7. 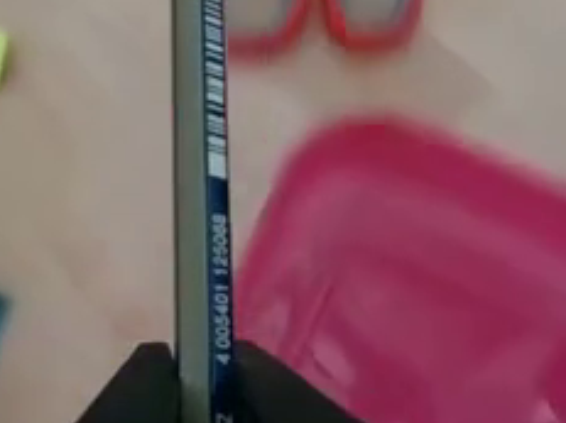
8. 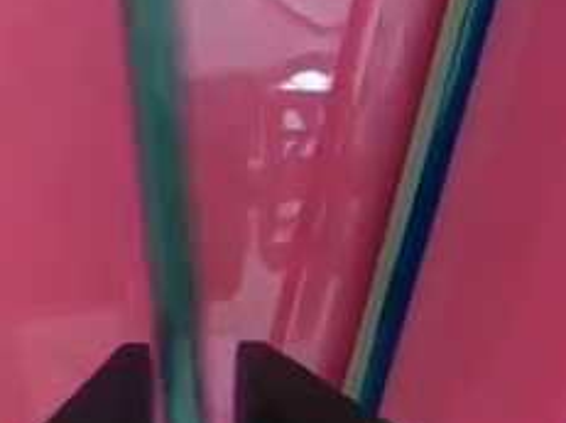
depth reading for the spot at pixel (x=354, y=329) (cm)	13.2
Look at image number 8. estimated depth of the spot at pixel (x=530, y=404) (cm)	13.8
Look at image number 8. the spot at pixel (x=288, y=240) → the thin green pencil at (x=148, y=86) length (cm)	3.2
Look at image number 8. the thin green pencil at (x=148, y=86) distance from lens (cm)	11.6
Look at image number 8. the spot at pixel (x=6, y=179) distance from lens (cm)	11.6
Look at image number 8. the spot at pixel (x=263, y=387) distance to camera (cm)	9.2
